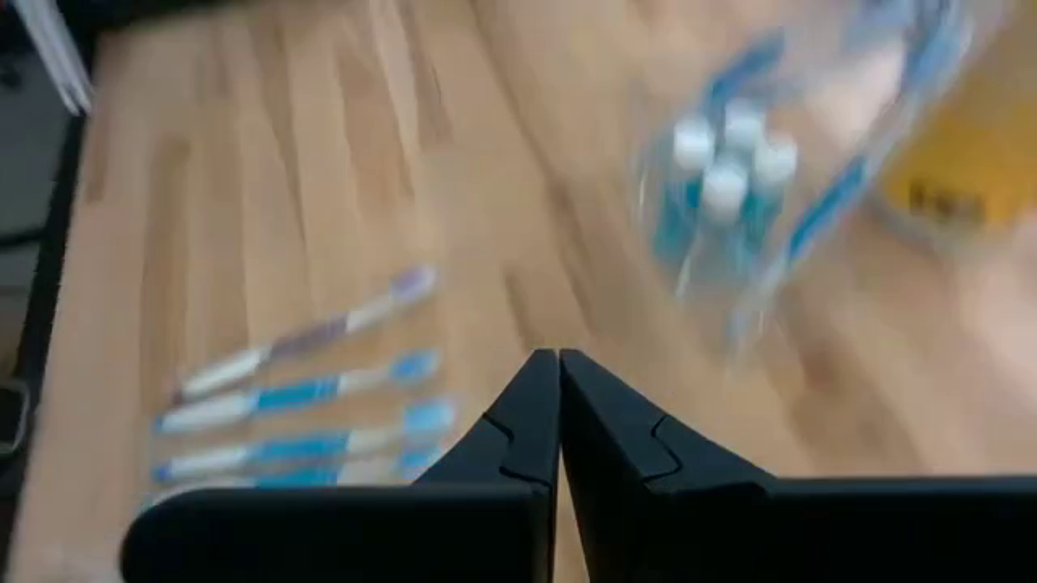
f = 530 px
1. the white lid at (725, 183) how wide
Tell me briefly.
20 millimeters
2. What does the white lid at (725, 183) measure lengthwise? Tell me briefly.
Roughly 30 millimeters.
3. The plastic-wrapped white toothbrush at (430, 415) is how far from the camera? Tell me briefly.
Depth: 323 millimeters.
